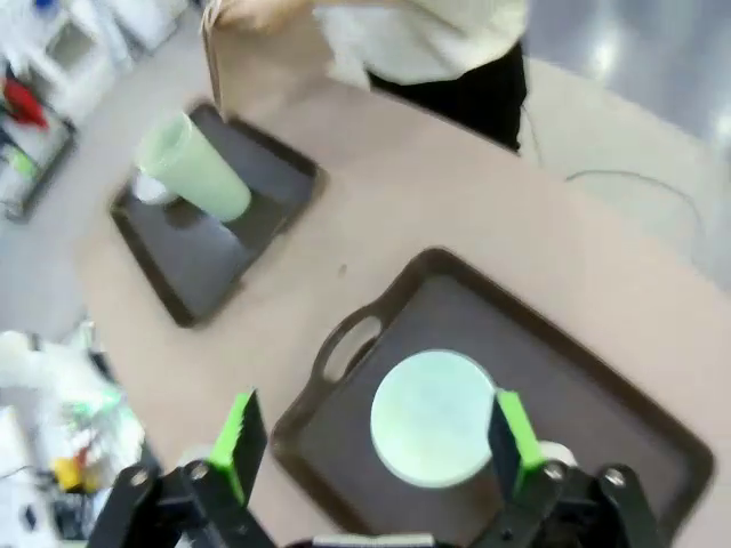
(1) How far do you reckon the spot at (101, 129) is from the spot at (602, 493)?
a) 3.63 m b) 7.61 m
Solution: a) 3.63 m
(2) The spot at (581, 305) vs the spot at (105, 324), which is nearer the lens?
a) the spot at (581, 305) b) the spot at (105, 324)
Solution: a) the spot at (581, 305)
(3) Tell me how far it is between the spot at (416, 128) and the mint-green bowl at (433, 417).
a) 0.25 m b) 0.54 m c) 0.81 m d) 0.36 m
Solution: d) 0.36 m
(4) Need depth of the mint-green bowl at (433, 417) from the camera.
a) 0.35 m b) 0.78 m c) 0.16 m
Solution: a) 0.35 m
